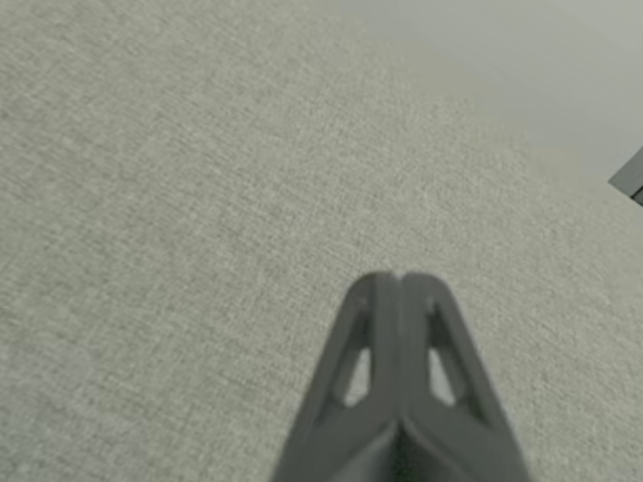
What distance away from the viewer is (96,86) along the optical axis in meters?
0.260

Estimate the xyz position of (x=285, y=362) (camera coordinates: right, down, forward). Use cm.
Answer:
(-0.9, 3.2, 21.8)

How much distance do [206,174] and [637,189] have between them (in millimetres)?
597

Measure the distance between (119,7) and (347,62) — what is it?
102mm

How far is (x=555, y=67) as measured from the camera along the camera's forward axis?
69.7cm

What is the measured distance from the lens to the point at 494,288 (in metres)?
0.284

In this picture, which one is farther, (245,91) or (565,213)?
(565,213)

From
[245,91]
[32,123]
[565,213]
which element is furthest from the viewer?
[565,213]

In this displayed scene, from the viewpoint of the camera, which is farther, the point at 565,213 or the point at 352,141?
the point at 565,213

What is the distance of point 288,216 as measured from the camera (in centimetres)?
26.0

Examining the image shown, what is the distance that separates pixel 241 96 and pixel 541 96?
1.579 feet

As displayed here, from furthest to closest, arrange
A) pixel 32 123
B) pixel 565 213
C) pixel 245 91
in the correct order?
pixel 565 213 > pixel 245 91 > pixel 32 123

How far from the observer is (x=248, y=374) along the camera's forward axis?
211 mm

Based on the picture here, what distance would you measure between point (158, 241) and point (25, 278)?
38 mm

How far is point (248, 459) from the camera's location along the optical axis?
194mm

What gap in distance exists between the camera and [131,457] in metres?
0.181

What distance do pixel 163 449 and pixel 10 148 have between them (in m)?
0.093

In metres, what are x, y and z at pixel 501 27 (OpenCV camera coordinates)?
(0.155, -0.184, 0.689)

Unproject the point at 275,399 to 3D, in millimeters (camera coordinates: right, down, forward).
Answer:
(-11, 39, 208)

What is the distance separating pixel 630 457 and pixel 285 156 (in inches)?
5.99

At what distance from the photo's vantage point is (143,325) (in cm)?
20.6

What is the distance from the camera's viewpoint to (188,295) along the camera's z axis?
0.718ft
